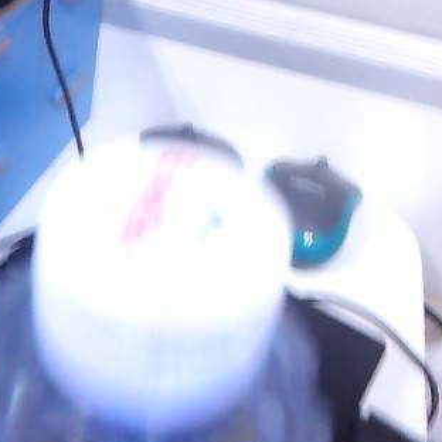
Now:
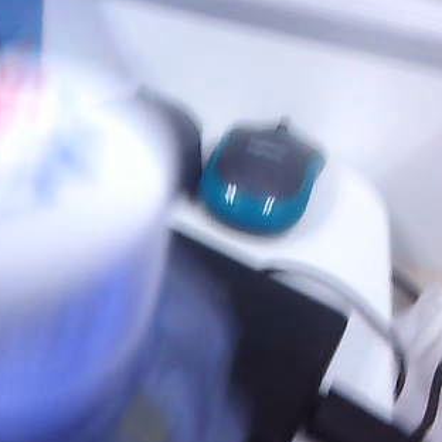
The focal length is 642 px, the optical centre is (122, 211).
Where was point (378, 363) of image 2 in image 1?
[413, 392]
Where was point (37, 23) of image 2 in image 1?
[92, 62]
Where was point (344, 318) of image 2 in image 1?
[381, 348]
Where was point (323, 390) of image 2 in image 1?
[364, 414]
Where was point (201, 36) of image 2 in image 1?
[245, 78]
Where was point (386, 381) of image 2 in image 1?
[420, 410]
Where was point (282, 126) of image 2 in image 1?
[320, 165]
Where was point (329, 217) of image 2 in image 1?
[364, 252]
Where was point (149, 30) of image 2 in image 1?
[196, 71]
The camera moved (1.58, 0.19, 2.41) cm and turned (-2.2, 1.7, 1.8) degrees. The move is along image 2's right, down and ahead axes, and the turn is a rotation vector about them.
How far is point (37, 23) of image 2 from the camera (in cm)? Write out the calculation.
In image 1: (92, 62)
Lens distortion: small
With the camera's turn undone = (92, 62) rotated by (2.2, -1.7, -1.8) degrees = (67, 37)
Parallax in x = 67 - 37 = 30 px
Pixels from centre = 67 - 122 = -55 px
Depth = (focal length · move right - pixels from centre · move ahead) / parallax = (642 · 1.58 - (-55) · 2.41) / 30 = (1014.36 - (-132.55)) / 30 = 1146.91 / 30 = 38.2 cm
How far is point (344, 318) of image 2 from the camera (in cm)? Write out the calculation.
In image 1: (381, 348)
Lens distortion: small
With the camera's turn undone = (381, 348) rotated by (2.2, -1.7, -1.8) degrees = (361, 313)
Parallax in x = 361 - 344 = 17 px
Pixels from centre = 361 - 122 = 239 px
Depth = (focal length · move right - pixels from centre · move ahead) / parallax = (642 · 1.58 - 239 · 2.41) / 17 = (1014.36 - 575.99) / 17 = 438.37 / 17 = 25.8 cm
